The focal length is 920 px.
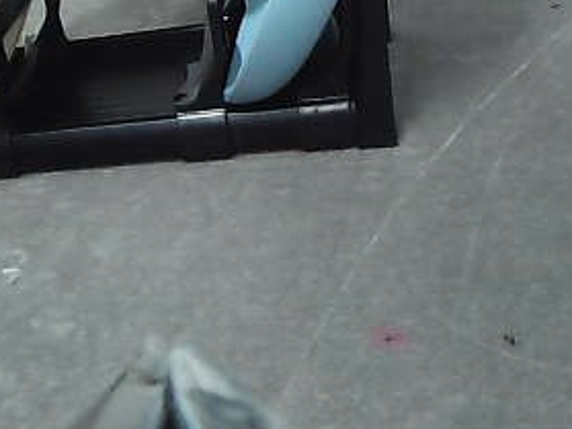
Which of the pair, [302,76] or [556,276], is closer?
[556,276]

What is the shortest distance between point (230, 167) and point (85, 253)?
0.08 meters

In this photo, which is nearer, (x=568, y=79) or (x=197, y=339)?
(x=197, y=339)

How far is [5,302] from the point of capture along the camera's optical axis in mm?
353

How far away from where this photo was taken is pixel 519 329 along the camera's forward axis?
1.004 feet

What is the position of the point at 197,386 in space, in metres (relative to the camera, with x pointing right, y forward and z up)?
(-0.011, 0.116, -0.022)

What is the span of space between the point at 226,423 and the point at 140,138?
32.6cm

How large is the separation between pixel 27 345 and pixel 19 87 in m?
0.17

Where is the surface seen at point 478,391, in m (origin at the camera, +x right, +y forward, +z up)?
(0.057, 0.288, -0.053)

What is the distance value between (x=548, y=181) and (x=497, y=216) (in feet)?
0.10

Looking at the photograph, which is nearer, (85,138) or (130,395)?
(130,395)

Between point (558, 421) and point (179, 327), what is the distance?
127 millimetres

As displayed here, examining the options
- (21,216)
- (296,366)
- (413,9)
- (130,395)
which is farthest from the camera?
(413,9)

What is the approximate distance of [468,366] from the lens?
29.6 cm

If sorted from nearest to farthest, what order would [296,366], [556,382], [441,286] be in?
[556,382] → [296,366] → [441,286]

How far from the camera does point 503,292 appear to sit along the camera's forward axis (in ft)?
1.06

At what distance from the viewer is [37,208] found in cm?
40.7

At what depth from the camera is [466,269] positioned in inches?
13.13

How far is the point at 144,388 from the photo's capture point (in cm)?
11.3

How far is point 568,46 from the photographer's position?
455mm

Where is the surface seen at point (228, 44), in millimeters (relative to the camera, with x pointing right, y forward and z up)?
(-28, 452, 84)

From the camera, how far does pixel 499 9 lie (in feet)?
1.64

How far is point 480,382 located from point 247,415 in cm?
19.5
